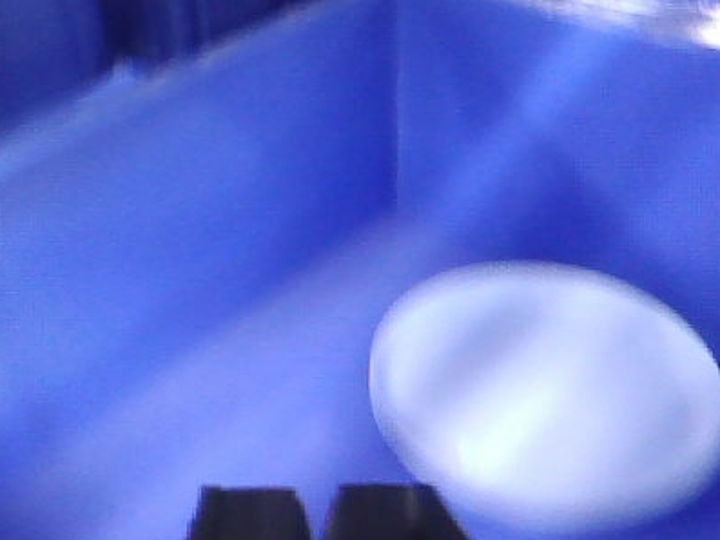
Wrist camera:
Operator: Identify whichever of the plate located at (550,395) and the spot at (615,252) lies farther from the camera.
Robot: The spot at (615,252) sits farther back.
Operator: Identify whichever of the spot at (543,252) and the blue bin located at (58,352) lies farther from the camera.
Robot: The spot at (543,252) sits farther back.
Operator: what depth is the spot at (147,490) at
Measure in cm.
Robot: Looks like 44.4 centimetres.
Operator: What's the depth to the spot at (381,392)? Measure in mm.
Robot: Depth: 484 millimetres.
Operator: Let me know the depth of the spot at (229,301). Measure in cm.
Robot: I'd estimate 53.4 centimetres.
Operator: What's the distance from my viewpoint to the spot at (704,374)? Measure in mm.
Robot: It's about 460 millimetres away.
